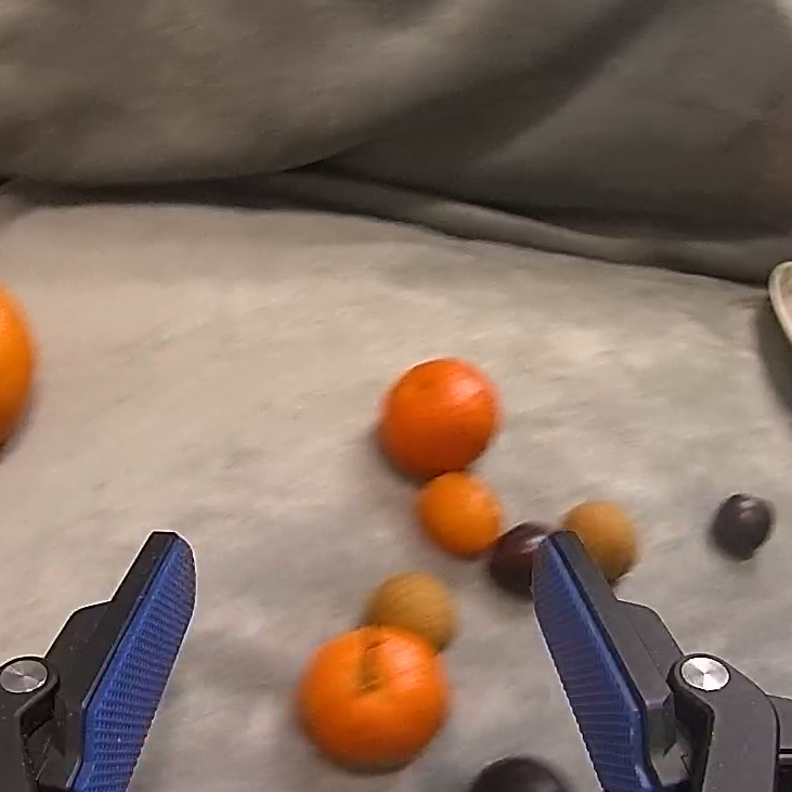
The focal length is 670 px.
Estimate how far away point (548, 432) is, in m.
0.255
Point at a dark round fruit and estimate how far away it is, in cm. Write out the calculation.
Location: (513, 553)
Edge pixels: (505, 590), (525, 522)
Span in the image = sqrt((525 - 505)**2 + (590 - 522)**2) = 71 px
True span ~ 2.2 cm
Distance = focal length * true span / span in the image = 670 * 2.2 / 71 = 20.8 cm
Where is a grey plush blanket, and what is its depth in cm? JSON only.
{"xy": [488, 35], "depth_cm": 26.8}
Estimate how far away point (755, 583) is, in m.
0.215
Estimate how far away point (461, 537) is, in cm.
20.2
